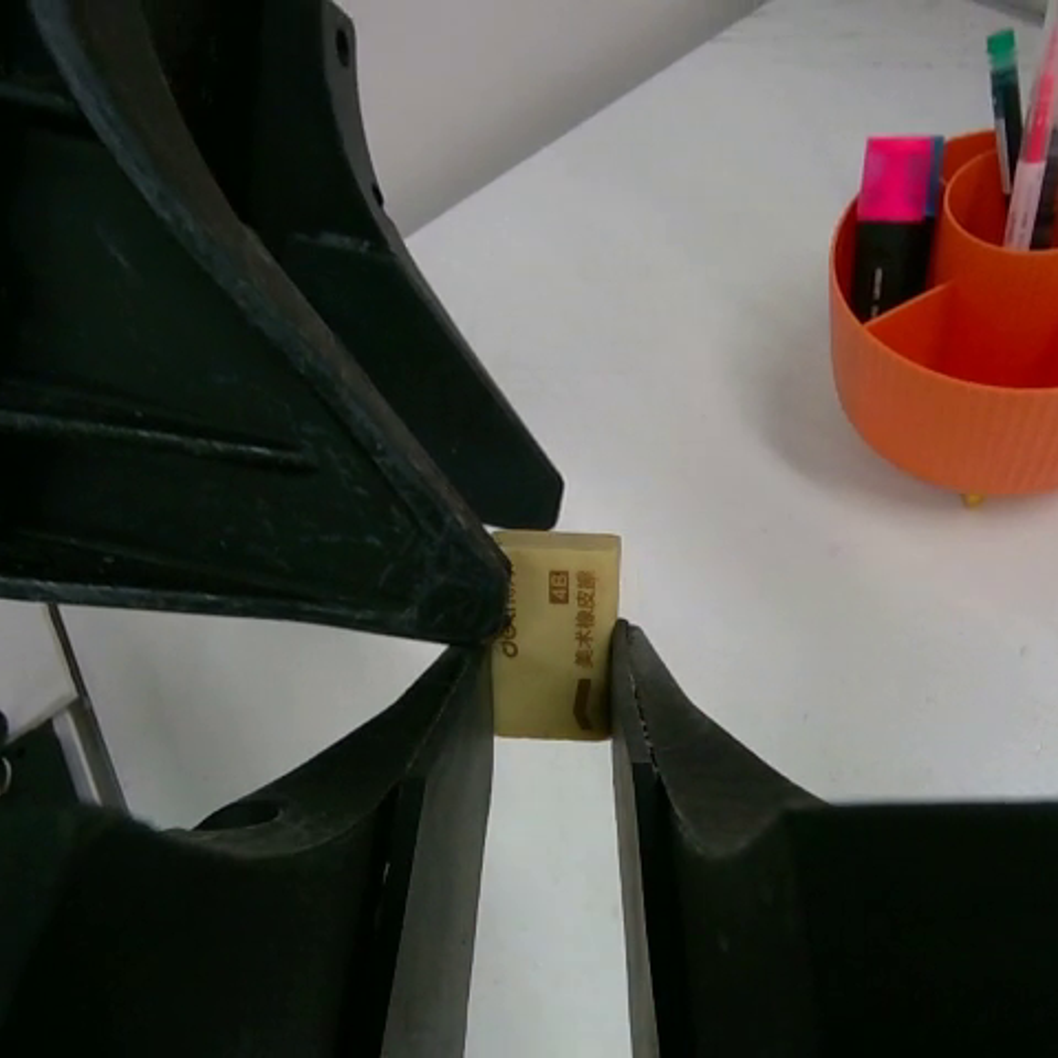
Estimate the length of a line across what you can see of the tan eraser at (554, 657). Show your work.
Real span ≈ 3.3 cm
Edge pixels: (551, 736), (559, 533)
Apparent span = √((559 − 551)² + (736 − 533)²) = 203 px
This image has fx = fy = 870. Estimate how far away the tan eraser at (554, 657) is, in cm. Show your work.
Depth = focal length × real span / apparent span = 870 × 3.3 / 203 = 14.1 cm
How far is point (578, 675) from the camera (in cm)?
14.2
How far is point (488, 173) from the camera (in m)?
0.635
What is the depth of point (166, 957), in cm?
4.2
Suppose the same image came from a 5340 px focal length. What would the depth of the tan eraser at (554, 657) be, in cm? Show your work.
Depth = focal length × real span / apparent span = 5340 × 3.3 / 203 = 86.8 cm
